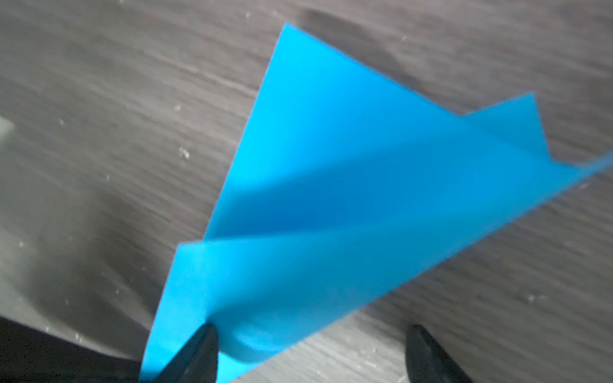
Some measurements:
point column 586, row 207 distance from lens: 7.4 centimetres.
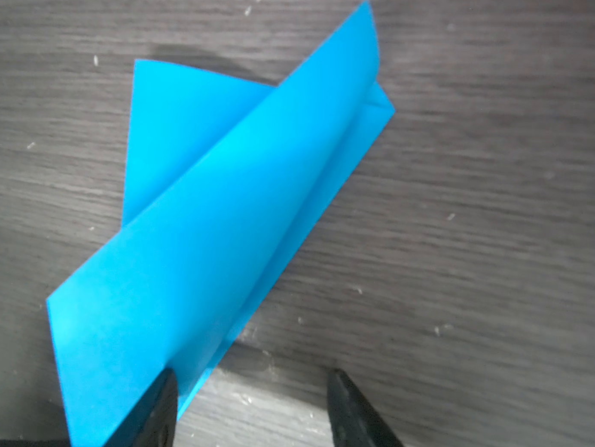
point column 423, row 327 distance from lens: 9.3 centimetres.
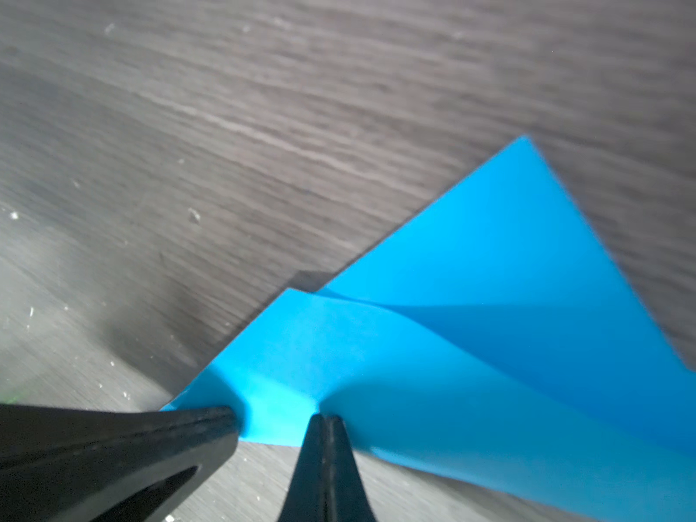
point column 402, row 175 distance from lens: 6.5 centimetres.
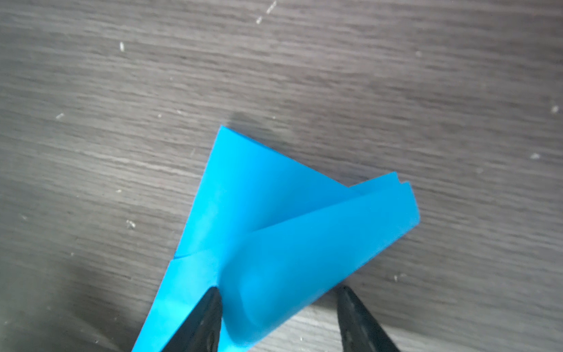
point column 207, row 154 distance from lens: 9.2 centimetres.
